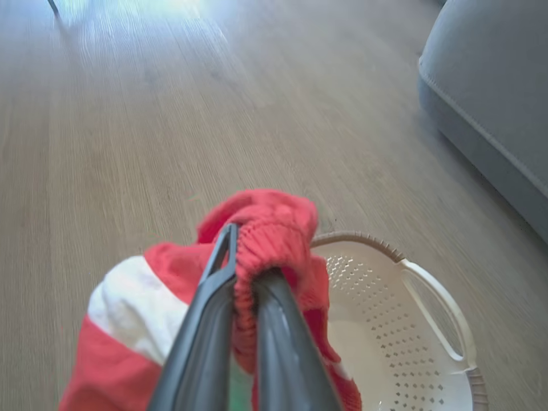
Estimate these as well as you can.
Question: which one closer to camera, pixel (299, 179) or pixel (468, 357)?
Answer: Pixel (468, 357) is nearer the lens.

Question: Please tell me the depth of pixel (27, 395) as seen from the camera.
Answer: Depth: 36.3 cm.

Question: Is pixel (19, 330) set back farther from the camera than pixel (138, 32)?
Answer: Nope.

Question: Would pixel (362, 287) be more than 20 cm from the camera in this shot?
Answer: Yep.

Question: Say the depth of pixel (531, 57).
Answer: I'd say 36.4 cm.

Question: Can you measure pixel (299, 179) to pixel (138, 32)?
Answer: They're about 73.6 cm apart.

